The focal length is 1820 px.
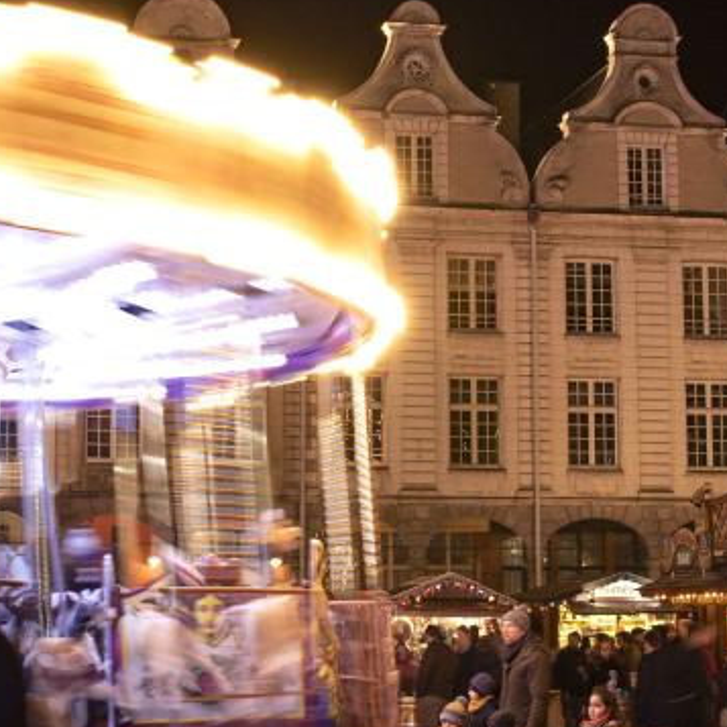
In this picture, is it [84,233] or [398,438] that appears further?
[398,438]

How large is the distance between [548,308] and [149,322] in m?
29.8

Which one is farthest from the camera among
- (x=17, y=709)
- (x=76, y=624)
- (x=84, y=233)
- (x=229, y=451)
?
(x=229, y=451)

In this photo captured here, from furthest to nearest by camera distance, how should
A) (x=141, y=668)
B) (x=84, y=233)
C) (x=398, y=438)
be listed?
(x=398, y=438) → (x=141, y=668) → (x=84, y=233)

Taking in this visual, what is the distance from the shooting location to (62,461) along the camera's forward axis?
126 feet

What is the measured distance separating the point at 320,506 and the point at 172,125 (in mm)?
32022

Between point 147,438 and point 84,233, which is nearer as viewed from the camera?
point 84,233

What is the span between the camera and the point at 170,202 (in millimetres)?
9046

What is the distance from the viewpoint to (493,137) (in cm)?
4236

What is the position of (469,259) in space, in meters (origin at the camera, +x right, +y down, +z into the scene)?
(2.46, -2.41, 42.21)

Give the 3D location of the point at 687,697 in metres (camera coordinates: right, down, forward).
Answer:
(3.67, 3.78, 20.58)

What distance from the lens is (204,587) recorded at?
11269 mm

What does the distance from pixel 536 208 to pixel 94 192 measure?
3411cm

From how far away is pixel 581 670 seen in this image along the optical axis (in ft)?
81.2

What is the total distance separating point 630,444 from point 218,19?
13593mm

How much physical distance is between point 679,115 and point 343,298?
3408cm

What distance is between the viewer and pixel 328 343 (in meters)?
13.1

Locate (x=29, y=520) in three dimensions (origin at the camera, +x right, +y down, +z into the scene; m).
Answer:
(-2.61, 1.23, 14.20)

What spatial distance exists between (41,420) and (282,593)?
15.4ft

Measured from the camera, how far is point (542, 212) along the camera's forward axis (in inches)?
1670

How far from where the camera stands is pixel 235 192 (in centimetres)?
941

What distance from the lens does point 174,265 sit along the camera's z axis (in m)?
10.4

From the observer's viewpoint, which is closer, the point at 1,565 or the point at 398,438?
the point at 1,565
